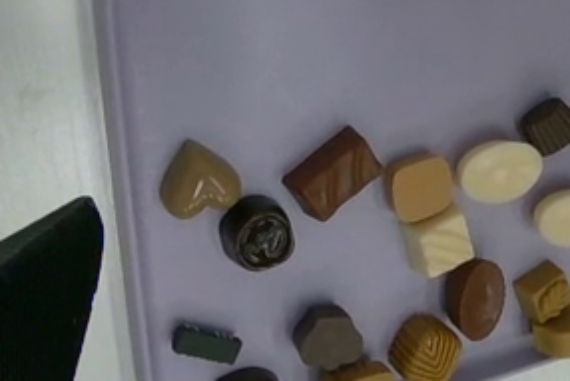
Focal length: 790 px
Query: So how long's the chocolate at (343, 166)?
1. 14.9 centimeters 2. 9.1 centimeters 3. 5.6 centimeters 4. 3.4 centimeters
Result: 4
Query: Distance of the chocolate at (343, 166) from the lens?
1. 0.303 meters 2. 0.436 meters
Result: 1
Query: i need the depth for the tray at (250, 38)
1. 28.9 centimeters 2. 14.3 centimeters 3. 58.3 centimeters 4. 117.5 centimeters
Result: 1
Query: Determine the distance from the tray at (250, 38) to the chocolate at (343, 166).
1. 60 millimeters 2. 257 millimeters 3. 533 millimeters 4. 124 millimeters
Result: 1
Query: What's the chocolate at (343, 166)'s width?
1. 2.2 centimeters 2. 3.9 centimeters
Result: 1
